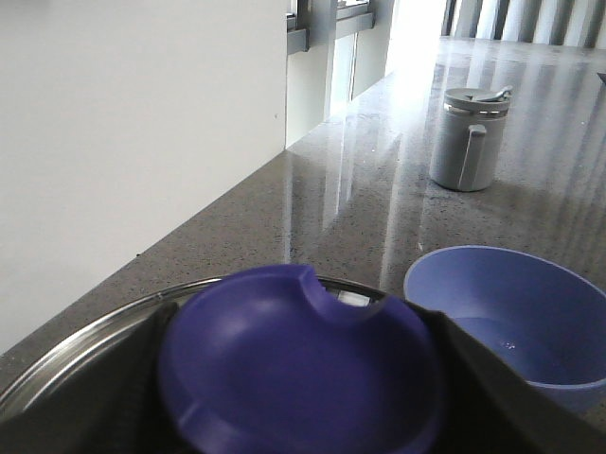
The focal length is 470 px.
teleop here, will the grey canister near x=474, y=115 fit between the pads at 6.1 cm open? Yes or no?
no

